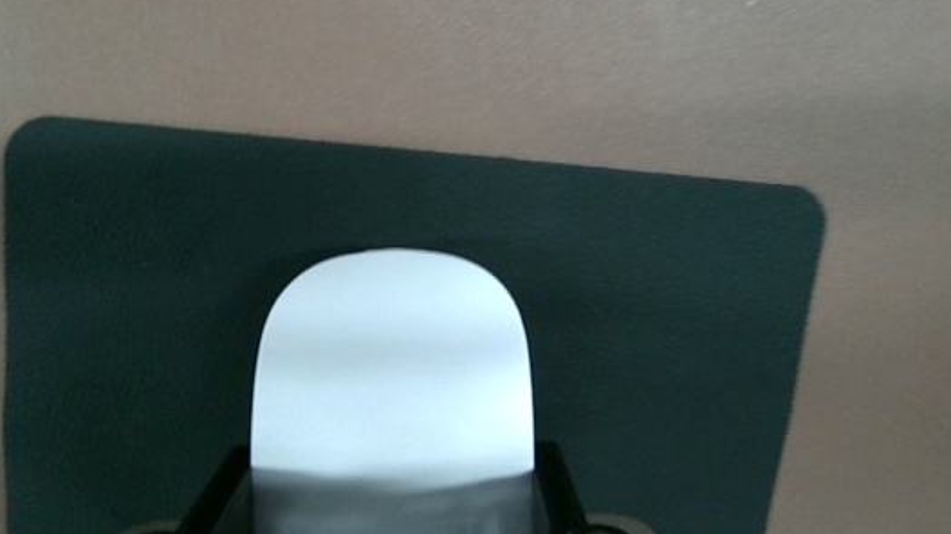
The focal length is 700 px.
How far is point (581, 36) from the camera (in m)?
0.171
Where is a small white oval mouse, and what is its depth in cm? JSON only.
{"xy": [392, 430], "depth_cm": 15.0}
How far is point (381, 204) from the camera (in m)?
0.173
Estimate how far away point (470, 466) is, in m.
0.149
